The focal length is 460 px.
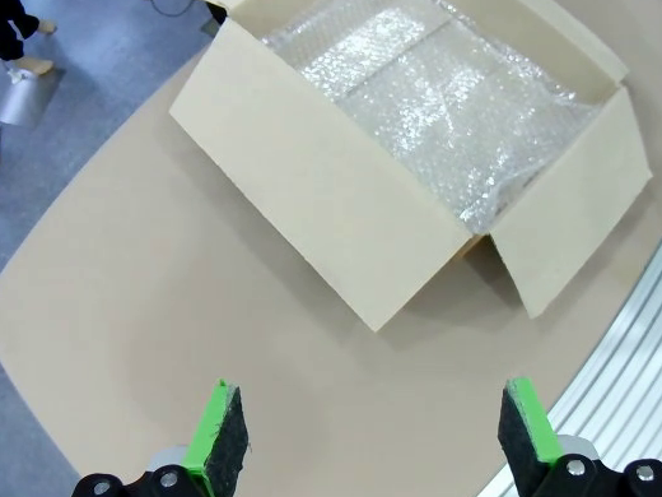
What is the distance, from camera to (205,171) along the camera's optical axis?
1.688ft

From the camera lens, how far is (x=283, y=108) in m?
0.433

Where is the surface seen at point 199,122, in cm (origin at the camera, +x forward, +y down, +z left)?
(47.8, -13.7, 14.4)

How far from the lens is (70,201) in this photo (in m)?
0.519

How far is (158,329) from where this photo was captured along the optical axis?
18.67 inches

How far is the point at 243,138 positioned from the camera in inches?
17.98

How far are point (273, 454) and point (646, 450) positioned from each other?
1.809ft

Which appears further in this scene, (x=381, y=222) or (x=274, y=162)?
(x=274, y=162)

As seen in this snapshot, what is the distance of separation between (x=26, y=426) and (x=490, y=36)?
174.6 centimetres

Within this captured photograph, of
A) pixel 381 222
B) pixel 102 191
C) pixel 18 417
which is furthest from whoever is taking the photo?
pixel 18 417

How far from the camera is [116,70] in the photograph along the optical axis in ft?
5.347

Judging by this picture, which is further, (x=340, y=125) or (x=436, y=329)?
(x=436, y=329)

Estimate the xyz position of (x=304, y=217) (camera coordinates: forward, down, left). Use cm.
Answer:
(43.9, -3.0, 2.5)

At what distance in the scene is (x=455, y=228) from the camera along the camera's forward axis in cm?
37.8

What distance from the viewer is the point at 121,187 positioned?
1.698 ft

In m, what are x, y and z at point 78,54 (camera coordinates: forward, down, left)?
(1.678, -0.848, 1.104)

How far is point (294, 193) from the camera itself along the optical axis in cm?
44.0

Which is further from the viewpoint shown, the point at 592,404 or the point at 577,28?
the point at 592,404

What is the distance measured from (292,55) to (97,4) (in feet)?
6.083

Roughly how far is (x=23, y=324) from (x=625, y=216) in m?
0.751

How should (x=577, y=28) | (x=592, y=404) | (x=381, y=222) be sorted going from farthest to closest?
(x=592, y=404), (x=577, y=28), (x=381, y=222)

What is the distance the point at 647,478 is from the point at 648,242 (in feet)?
1.652

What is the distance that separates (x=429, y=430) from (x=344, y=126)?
30.7cm
